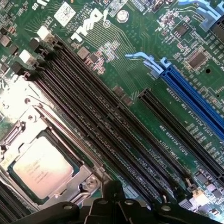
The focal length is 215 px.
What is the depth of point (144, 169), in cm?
15.5
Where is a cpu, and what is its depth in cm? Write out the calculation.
Location: (39, 163)
Opposite edges: (27, 153), (60, 186)
Size in the image = sqrt((60 - 27)**2 + (186 - 153)**2) = 47 px
True size ~ 3.7 cm
Depth = focal length * true size / size in the image = 215 * 3.7 / 47 = 16.9 cm
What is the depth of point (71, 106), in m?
0.162
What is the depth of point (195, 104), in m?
0.134
